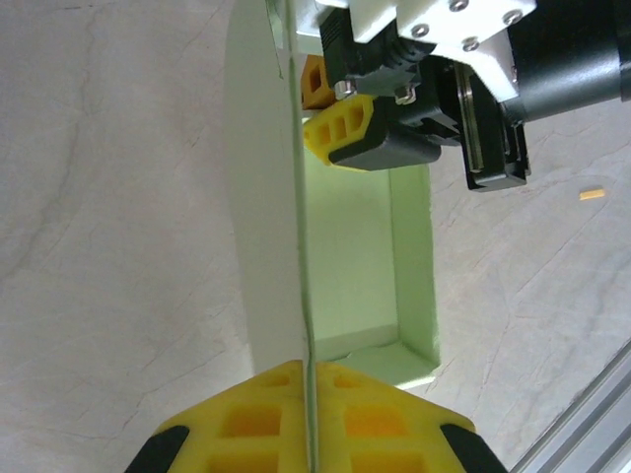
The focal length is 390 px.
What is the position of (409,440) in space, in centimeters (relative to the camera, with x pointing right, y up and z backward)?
(1.5, -3.1, -5.9)

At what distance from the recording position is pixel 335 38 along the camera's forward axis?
10.1 centimetres

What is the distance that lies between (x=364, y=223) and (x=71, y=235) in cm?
19.0

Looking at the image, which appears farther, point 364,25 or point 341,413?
point 364,25

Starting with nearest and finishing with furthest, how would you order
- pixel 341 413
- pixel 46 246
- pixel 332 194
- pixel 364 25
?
1. pixel 341 413
2. pixel 364 25
3. pixel 332 194
4. pixel 46 246

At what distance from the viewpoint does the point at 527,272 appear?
285 mm

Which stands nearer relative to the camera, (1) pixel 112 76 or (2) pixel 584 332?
(1) pixel 112 76

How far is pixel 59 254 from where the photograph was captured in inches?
9.87

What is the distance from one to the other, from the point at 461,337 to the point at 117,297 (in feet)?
0.79

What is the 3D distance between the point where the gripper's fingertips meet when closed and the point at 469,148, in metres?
0.10

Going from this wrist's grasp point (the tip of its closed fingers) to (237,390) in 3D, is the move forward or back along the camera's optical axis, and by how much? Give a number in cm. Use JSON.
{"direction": "back", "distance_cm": 1.7}

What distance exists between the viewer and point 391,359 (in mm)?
241

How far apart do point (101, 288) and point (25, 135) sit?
110 millimetres

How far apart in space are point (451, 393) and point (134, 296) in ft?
0.77

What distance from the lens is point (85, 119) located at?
251 millimetres

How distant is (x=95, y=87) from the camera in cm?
25.1

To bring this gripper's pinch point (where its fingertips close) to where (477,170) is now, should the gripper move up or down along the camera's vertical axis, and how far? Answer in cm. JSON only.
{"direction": "up", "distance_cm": 5.9}

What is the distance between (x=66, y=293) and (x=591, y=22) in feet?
0.97

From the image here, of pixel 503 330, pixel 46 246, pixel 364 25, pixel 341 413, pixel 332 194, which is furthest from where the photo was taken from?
pixel 503 330

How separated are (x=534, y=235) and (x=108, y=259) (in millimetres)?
302

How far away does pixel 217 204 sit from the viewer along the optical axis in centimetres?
26.1

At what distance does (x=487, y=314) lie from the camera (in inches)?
11.12

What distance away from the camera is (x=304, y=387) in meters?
0.08

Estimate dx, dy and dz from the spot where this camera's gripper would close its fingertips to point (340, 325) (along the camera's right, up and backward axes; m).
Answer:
(0.018, -0.019, -0.145)

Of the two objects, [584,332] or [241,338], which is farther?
[584,332]

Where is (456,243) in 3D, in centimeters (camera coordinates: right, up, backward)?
(10.6, -0.4, -27.9)

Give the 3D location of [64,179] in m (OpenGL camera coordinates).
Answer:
(-0.160, 0.038, -0.250)
